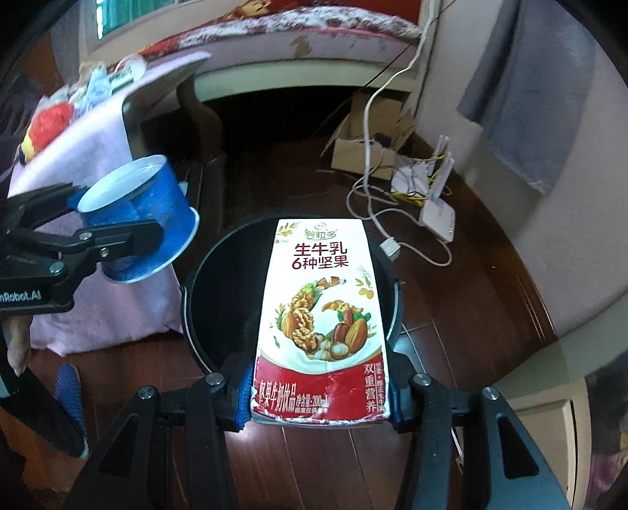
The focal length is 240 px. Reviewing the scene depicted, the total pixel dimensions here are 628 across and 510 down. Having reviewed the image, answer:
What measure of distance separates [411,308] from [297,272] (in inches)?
18.19

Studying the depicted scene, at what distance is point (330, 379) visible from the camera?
0.081 metres

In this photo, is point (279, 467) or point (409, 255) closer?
point (279, 467)

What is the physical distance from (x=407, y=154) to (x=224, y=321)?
0.870 metres

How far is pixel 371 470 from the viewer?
32.9cm

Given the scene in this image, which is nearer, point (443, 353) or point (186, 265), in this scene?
point (186, 265)

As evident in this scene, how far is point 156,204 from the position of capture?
0.355ft

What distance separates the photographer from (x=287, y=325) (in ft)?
0.319

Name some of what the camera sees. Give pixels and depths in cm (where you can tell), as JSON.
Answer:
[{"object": "pink cloth", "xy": [94, 133]}, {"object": "blue cup", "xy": [152, 204], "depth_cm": 10.6}, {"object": "red-and-white milk carton", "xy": [322, 314], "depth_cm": 10.0}, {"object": "black trash bin", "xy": [220, 298], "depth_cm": 31.8}, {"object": "router", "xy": [436, 216], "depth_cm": 60.7}]

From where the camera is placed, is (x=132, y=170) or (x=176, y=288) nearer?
(x=132, y=170)

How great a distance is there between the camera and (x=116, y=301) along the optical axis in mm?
293

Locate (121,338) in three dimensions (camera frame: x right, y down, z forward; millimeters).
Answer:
(-437, 151, 393)

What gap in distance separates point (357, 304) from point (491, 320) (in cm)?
59.2

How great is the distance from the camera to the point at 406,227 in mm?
629

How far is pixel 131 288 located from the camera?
0.917 feet

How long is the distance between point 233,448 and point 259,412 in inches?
16.40

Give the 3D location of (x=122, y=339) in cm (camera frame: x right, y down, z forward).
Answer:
(-43.6, 15.5, 39.7)

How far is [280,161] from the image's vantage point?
787mm
